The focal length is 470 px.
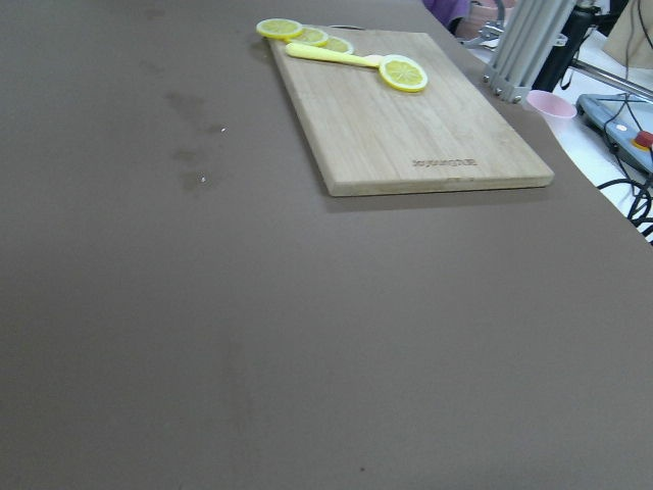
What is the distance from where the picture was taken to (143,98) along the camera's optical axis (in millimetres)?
563

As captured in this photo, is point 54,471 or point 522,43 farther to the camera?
point 522,43

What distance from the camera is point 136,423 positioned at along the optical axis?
0.285 m

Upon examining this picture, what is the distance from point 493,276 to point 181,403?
27.5 centimetres

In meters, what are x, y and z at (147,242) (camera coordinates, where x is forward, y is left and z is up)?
(0.394, 0.151, 0.001)

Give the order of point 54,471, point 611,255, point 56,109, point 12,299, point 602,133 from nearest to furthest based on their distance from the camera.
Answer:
point 54,471 → point 12,299 → point 611,255 → point 56,109 → point 602,133

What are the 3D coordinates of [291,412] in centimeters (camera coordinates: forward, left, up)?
(30.1, 2.3, -10.8)

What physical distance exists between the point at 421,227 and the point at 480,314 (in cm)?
10.6

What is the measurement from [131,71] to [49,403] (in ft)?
1.510

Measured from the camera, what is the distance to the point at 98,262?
0.372 m

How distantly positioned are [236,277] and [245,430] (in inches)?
4.99

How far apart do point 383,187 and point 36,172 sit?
0.330 m

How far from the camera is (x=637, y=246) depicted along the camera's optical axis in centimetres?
47.0

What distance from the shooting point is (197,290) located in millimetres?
364

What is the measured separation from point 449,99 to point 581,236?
0.808 feet

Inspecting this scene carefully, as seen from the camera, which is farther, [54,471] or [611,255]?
[611,255]

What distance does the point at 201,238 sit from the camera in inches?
15.95

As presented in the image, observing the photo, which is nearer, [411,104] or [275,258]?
[275,258]

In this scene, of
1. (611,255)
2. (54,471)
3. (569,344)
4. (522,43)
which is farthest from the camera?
(522,43)

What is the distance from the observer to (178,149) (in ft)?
1.628

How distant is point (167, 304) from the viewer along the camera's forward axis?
35.1 cm

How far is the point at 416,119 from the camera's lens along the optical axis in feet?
1.847

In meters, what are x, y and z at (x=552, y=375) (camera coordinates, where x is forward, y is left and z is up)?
(0.346, -0.165, -0.097)
